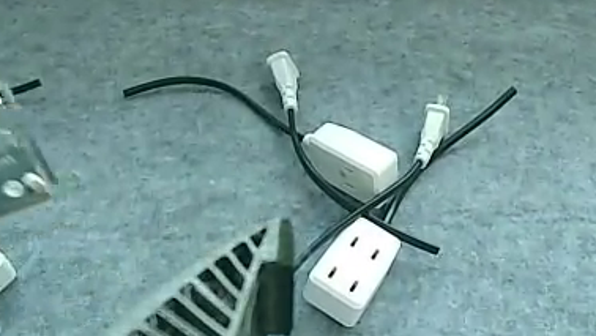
teleop here, will the plug @ <346, 278> fit between the pads at 1.8 inches open? Return a boolean.
true
